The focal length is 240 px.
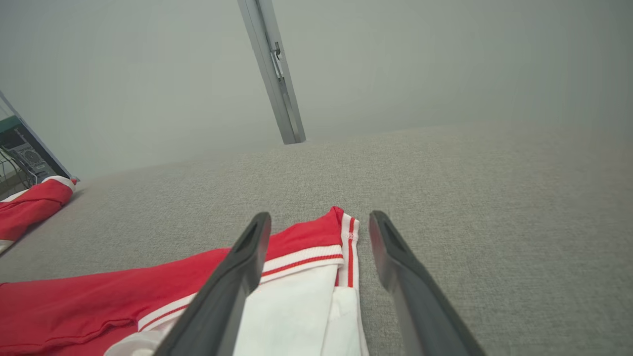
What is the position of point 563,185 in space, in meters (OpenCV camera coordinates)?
(0.225, -0.012, 0.214)

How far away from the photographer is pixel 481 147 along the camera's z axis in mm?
288

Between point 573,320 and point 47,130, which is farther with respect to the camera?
point 47,130

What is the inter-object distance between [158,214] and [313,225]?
0.219 m

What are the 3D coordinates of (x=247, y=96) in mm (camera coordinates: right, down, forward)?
(-186, -274, 658)

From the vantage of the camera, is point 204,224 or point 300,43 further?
point 300,43

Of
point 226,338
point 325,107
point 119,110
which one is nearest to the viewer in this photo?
point 226,338

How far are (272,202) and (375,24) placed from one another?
48.6 cm

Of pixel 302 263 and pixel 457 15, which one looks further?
pixel 457 15

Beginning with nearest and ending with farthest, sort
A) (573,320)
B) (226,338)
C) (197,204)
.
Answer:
1. (226,338)
2. (573,320)
3. (197,204)

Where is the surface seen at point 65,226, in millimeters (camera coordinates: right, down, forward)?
(-362, 41, 339)

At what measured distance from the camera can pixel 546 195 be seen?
8.18 inches

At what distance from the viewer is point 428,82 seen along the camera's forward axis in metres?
0.568

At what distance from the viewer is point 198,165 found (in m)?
0.421

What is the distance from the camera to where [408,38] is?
52.3 centimetres

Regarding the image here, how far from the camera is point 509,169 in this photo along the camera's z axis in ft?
0.804

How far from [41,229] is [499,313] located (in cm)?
57.1

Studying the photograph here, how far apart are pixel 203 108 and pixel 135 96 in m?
0.212

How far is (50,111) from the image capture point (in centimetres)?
78.6

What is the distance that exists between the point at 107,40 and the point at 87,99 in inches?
9.02

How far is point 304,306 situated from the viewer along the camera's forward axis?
6.17 inches

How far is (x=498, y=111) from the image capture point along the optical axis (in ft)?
1.898

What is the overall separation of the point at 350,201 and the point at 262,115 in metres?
0.531
